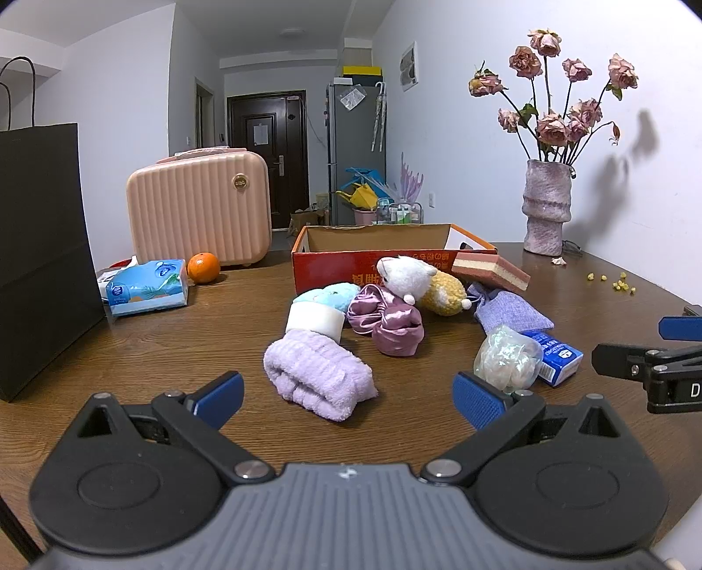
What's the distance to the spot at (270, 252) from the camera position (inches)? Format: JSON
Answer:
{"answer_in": 29.8}
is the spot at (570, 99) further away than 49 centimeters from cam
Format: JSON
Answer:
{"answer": true}
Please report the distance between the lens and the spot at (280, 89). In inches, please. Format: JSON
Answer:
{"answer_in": 161.0}
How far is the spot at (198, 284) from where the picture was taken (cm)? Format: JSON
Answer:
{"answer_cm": 57.2}
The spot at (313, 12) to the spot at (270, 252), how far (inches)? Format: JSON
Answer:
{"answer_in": 132.8}
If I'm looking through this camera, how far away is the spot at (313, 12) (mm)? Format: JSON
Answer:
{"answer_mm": 2504}
